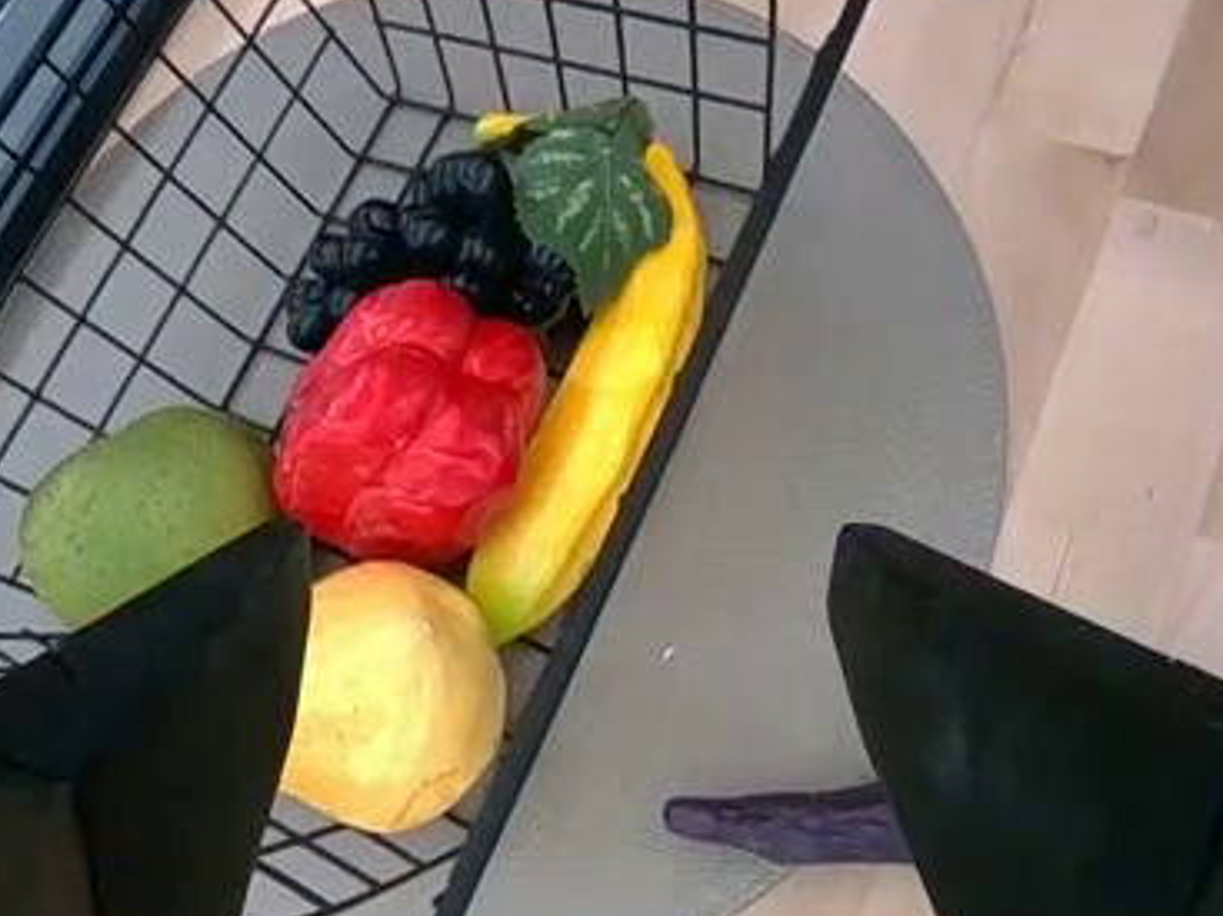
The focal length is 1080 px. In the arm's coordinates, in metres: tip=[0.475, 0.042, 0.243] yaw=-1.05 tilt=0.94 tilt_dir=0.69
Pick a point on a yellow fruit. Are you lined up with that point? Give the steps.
Yellow fruit: at (404, 674)
Going straight down, the gripper lands at: (699, 905)
Gap right in the picture ≈ -0.061 m
Gap up in the picture ≈ 0.043 m
Picture right, in the arm's axes = (cos(yaw), sin(yaw)) = (cos(-1.05), sin(-1.05)) = (0.498, -0.867)
Picture up, in the arm's axes = (-sin(yaw), cos(yaw)) = (0.867, 0.498)
Move = gap right × picture right + gap up × picture up = -0.061 × (0.498, -0.867) + 0.043 × (0.867, 0.498) = (0.007, 0.074) m
Target = tip + move = (0.475, 0.042) + (0.007, 0.074) = (0.482, 0.116) m
Length of the move = √(0.007² + 0.074²) = 0.074 m
Lined up (within 0.02 m)? 0.074 ≥ 0.02, so no
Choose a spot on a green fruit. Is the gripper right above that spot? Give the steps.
Green fruit: at (151, 494)
Going straight down, the gripper lands at: (699, 905)
Gap right in the picture ≈ -0.140 m
Gap up in the picture ≈ 0.103 m
Picture right, in the arm's axes = (cos(yaw), sin(yaw)) = (cos(-1.05), sin(-1.05)) = (0.498, -0.867)
Picture up, in the arm's axes = (-sin(yaw), cos(yaw)) = (0.867, 0.498)
Move = gap right × picture right + gap up × picture up = -0.140 × (0.498, -0.867) + 0.103 × (0.867, 0.498) = (0.020, 0.173) m
Target = tip + move = (0.475, 0.042) + (0.020, 0.173) = (0.495, 0.215) m
Length of the move = √(0.020² + 0.173²) = 0.174 m
Lined up (within 0.02 m)? 0.174 ≥ 0.02, so no
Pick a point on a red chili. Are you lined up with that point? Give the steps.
Red chili: at (418, 391)
Going straight down, the gripper lands at: (699, 905)
Gap right in the picture ≈ -0.053 m
Gap up in the picture ≈ 0.112 m
Picture right, in the arm's axes = (cos(yaw), sin(yaw)) = (cos(-1.05), sin(-1.05)) = (0.498, -0.867)
Picture up, in the arm's axes = (-sin(yaw), cos(yaw)) = (0.867, 0.498)
Move = gap right × picture right + gap up × picture up = -0.053 × (0.498, -0.867) + 0.112 × (0.867, 0.498) = (0.071, 0.102) m
Target = tip + move = (0.475, 0.042) + (0.071, 0.102) = (0.546, 0.144) m
Length of the move = √(0.071² + 0.102²) = 0.124 m
Lined up (within 0.02 m)? 0.124 ≥ 0.02, so no
